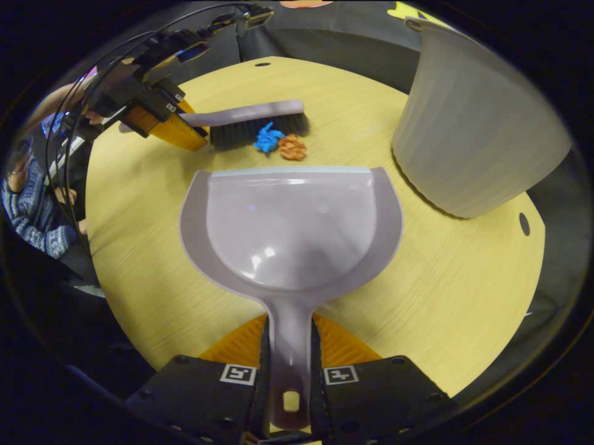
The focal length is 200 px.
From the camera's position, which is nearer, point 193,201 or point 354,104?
point 193,201

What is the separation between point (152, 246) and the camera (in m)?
0.183

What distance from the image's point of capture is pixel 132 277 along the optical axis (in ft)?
0.544

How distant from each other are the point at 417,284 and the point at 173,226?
27.2 cm

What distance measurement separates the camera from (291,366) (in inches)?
3.25

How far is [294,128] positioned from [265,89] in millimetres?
200

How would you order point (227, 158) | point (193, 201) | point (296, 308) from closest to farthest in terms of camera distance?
point (296, 308)
point (193, 201)
point (227, 158)

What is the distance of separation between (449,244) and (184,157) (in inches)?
14.88

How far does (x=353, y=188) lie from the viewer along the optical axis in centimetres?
19.5

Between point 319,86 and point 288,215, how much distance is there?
37.4 cm

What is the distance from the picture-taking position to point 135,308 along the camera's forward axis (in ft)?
0.493

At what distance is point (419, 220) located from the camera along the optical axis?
0.196 meters

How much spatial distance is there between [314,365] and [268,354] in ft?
0.085

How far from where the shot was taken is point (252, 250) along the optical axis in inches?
6.85

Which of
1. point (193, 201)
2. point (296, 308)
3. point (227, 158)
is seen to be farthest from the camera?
point (227, 158)

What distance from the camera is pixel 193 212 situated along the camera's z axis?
0.169 m

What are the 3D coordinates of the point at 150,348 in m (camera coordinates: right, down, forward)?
(-0.167, 0.161, 0.130)

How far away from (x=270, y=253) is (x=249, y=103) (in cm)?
31.4

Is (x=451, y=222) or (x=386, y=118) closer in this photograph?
(x=451, y=222)

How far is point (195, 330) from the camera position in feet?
0.481

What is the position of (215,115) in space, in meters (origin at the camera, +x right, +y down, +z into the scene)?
(-0.097, -0.147, 0.190)

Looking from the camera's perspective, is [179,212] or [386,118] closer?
[179,212]

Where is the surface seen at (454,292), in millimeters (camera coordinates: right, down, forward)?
(177, 87, 154)
